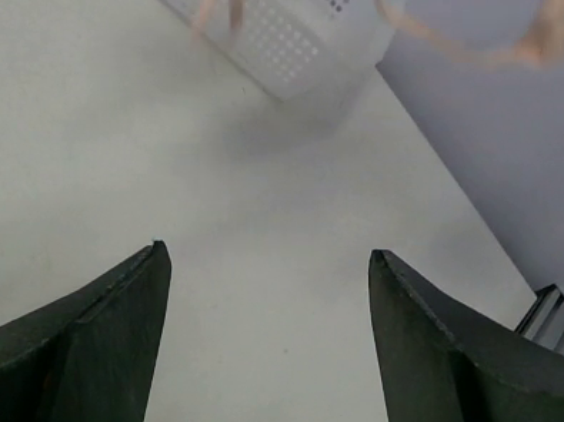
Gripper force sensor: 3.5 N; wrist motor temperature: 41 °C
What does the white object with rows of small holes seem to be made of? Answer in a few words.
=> Translucent white plastic.
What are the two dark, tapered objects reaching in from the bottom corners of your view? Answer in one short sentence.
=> They are the fingers of your gripper.
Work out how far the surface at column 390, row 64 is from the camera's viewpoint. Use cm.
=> 79.9 centimeters.
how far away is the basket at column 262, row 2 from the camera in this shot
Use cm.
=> 50.0 centimeters.
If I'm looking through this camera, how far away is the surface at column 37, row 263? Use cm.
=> 35.8 centimeters.
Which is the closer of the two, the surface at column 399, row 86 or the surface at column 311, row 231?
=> The surface at column 311, row 231.
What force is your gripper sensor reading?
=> Your gripper force sensor reads 3.5 N.
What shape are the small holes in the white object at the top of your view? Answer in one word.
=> Round
